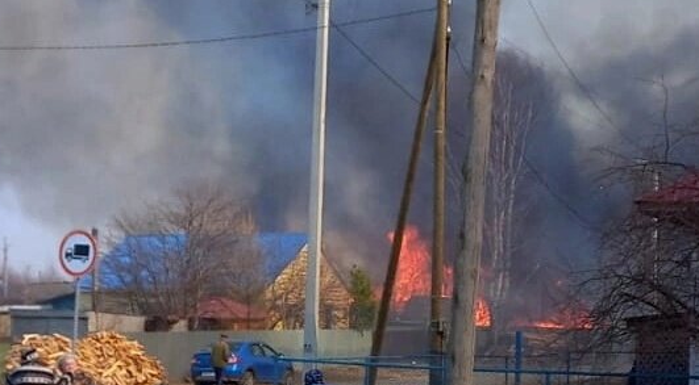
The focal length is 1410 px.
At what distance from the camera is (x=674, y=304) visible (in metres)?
15.1

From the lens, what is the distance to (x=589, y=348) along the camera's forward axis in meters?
16.1

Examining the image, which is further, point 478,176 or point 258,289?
point 258,289

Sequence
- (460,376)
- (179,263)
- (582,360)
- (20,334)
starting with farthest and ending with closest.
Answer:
1. (179,263)
2. (20,334)
3. (582,360)
4. (460,376)

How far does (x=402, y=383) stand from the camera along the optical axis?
28782mm

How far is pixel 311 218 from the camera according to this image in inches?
1067

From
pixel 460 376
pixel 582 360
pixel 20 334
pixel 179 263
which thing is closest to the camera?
pixel 460 376

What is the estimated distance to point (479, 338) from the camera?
41653mm

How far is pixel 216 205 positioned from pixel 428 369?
4072 centimetres

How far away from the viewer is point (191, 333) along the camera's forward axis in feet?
136

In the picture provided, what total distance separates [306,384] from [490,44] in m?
4.19

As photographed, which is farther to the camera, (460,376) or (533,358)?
(533,358)

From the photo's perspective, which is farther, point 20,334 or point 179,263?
point 179,263

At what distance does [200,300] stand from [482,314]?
1378 cm

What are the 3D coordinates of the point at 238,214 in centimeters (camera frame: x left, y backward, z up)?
(461, -5901, -93)

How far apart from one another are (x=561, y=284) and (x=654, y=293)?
18.4 feet

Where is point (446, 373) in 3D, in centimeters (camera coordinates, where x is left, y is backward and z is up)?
(-98, -1415, -182)

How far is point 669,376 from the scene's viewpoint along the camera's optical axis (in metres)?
14.6

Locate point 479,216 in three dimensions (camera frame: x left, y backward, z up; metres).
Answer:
(-1.32, -14.27, -0.24)

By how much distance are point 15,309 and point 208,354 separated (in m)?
13.9

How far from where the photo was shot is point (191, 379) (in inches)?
1518

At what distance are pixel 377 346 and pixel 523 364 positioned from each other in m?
4.66

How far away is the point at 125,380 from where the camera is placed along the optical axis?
3591cm
